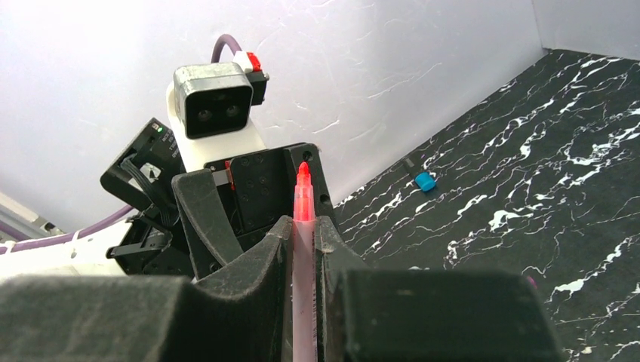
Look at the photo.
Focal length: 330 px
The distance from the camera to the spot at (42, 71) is 503mm.
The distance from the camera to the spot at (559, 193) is 446mm.
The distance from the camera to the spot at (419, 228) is 539mm.
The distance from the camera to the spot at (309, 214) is 142mm.
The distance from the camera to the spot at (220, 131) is 219mm.
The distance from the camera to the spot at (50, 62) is 501mm.
